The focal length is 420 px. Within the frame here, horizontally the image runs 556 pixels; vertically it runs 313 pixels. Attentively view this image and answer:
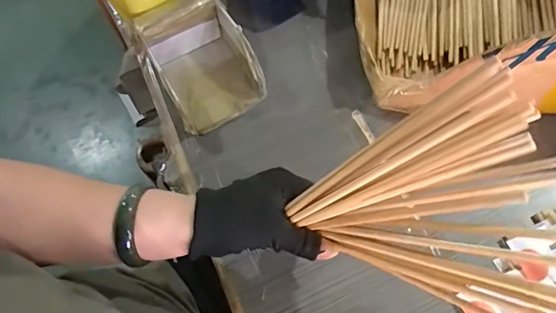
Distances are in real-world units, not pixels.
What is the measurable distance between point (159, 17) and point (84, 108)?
845 mm

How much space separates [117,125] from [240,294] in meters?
0.955

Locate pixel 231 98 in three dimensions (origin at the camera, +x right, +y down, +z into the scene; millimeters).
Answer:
(-55, -68, 512)

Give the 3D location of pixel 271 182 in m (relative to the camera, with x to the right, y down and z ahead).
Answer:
(-0.006, 0.022, 0.362)

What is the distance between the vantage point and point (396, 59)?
1.657ft

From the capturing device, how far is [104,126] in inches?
48.84

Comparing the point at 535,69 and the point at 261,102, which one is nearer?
the point at 535,69

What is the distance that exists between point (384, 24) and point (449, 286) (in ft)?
1.130

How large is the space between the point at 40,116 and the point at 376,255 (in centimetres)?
118.3

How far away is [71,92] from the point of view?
4.283 feet

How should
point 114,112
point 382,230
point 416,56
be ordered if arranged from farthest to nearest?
point 114,112, point 416,56, point 382,230

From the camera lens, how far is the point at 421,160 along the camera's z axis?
30.0 centimetres

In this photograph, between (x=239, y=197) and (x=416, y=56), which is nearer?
(x=239, y=197)

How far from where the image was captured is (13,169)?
353 mm

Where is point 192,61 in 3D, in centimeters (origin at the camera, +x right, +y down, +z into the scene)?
(-10.6, -11.7, 54.2)

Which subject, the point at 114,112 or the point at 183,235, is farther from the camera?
the point at 114,112

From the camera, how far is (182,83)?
1.737 ft

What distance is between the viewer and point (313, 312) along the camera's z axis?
1.294 ft

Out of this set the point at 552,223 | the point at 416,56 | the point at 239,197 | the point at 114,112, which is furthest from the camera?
the point at 114,112

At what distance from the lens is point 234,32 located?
48.9 cm

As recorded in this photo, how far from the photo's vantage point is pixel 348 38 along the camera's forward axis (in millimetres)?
530

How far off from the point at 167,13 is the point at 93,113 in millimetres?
839

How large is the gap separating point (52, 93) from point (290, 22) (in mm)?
988
